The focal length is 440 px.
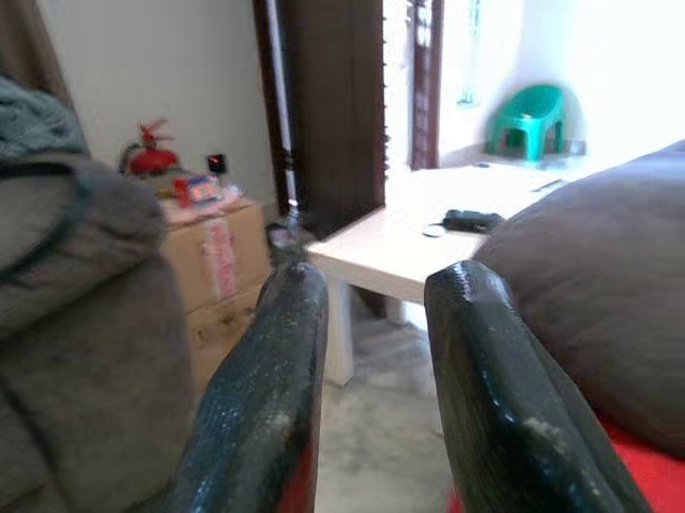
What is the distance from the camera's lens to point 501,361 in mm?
63

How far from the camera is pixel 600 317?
31.2 cm

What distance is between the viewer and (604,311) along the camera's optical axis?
1.023 feet

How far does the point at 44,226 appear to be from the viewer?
50.3cm

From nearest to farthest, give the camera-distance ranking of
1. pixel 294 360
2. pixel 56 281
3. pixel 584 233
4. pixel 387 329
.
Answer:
pixel 294 360 → pixel 584 233 → pixel 56 281 → pixel 387 329

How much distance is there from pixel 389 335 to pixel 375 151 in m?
0.51

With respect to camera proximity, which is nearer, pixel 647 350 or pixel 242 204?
pixel 647 350

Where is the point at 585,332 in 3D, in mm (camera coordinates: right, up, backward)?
(178, -58, -317)

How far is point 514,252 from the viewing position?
368 millimetres

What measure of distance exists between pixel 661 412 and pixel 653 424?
0.038 ft

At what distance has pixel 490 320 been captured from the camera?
2.79 inches

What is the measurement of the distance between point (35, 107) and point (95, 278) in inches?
20.14

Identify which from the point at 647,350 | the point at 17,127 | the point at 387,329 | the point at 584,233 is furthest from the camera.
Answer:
the point at 387,329

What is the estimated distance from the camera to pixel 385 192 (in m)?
1.13

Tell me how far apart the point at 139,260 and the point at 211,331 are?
40.8cm

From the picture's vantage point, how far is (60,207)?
523 millimetres

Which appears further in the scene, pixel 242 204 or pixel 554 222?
pixel 242 204

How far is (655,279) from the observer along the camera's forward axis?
0.31m

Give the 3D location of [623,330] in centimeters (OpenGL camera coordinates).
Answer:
(19.7, -5.4, -30.3)

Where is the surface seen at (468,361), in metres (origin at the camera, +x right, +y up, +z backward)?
(0.020, -0.017, -0.068)

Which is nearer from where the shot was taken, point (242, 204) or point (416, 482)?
point (416, 482)

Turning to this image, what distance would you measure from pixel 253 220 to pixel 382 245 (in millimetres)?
296

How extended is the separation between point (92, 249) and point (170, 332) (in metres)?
0.19
